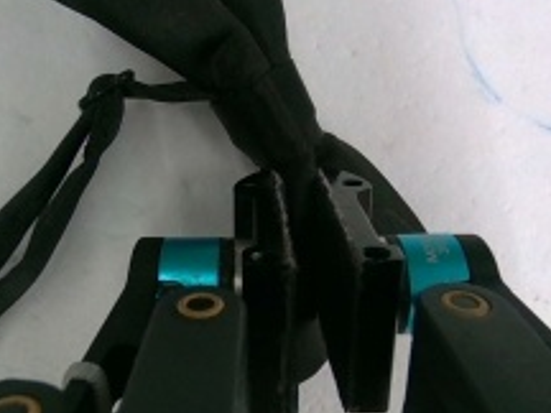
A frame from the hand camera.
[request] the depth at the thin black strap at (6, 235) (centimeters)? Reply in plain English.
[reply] From the lens, the thin black strap at (6, 235) is about 10.2 centimeters away.
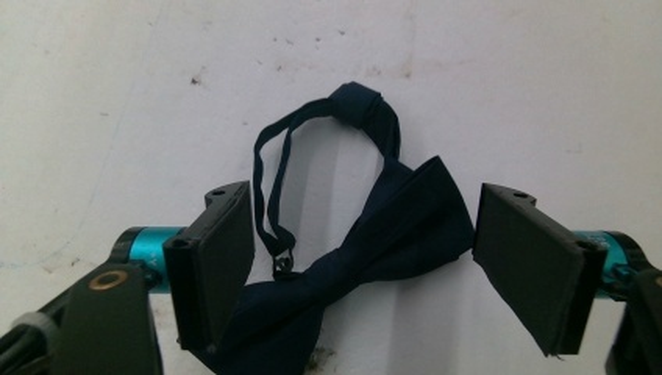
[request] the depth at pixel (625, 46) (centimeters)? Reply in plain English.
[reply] From the lens, pixel (625, 46) is about 16.7 centimeters away.
